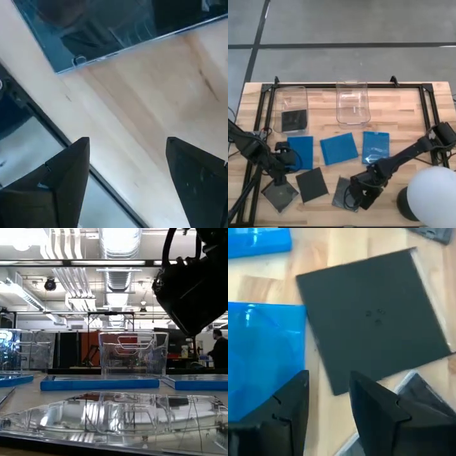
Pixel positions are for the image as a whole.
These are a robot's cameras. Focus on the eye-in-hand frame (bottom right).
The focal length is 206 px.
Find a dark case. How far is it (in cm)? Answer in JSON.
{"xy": [377, 317], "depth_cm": 23.3}
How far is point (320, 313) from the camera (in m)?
0.22
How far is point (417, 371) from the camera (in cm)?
23.0
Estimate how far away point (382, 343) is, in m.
0.23
